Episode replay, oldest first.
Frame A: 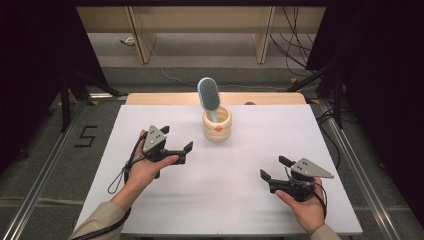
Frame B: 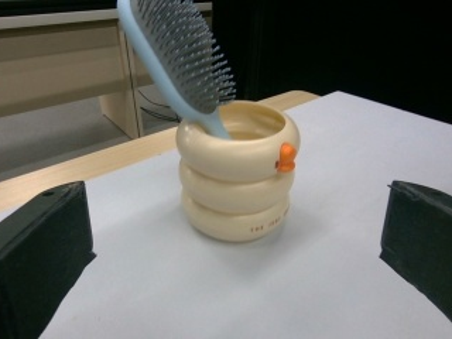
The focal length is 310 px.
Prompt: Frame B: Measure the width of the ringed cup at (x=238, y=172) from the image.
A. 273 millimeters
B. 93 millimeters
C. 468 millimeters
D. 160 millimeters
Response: B

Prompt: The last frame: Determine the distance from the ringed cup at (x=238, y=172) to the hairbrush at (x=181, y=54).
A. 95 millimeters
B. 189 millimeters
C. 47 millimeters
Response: A

